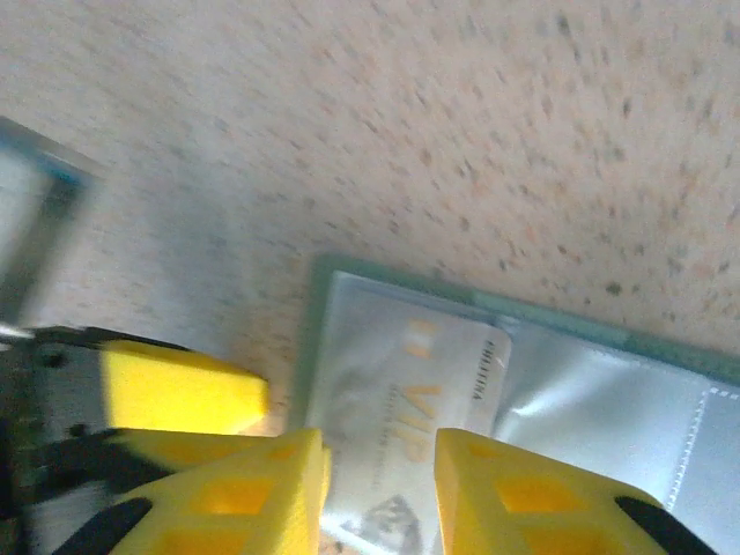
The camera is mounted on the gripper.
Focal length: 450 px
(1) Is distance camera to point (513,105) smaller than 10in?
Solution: yes
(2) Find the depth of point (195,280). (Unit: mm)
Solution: 198
